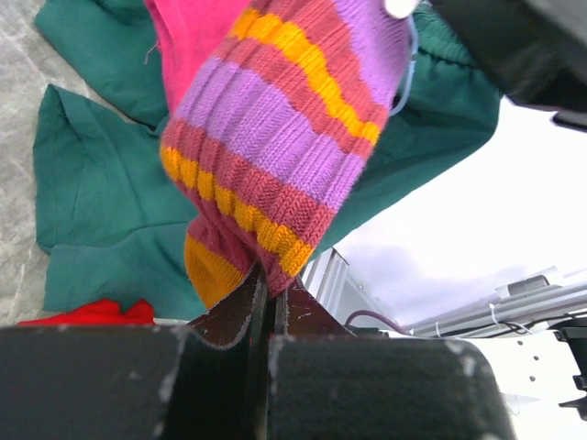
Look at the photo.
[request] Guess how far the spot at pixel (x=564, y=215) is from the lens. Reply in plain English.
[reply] Approximately 21.7 inches.
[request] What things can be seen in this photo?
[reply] A striped knitted item held by a black gripper, green, pink and red fabric, a mottled grey surface, a white surface, and some metal rails and cables.
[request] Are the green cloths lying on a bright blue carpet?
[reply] No, the surface is mottled grey.
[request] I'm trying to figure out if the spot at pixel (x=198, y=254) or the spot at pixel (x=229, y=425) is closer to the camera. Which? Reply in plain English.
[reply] That would be the spot at pixel (x=229, y=425).
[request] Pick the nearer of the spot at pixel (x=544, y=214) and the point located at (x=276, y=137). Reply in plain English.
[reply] The point located at (x=276, y=137), by the look of it.
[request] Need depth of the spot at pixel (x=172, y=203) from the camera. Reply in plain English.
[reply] 16.9 inches.
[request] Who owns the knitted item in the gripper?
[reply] Can't tell from the photo.
